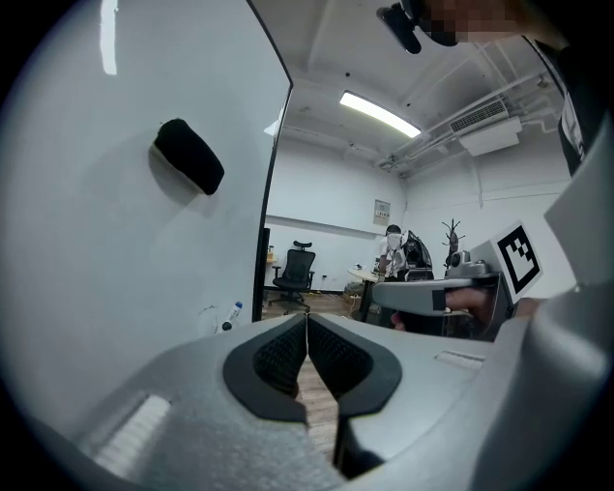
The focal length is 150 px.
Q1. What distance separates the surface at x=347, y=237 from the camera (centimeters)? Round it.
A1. The camera is 300 centimeters from the surface at x=347, y=237.

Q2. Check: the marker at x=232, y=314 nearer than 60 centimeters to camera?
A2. yes

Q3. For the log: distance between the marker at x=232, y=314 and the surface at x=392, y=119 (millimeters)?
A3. 2477 millimeters

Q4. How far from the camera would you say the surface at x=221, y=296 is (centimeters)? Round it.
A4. About 29 centimeters from the camera.

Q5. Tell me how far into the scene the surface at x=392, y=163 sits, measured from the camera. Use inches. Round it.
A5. The depth is 104 inches.

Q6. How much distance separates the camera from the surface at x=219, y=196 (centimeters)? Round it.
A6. Depth: 25 centimeters.

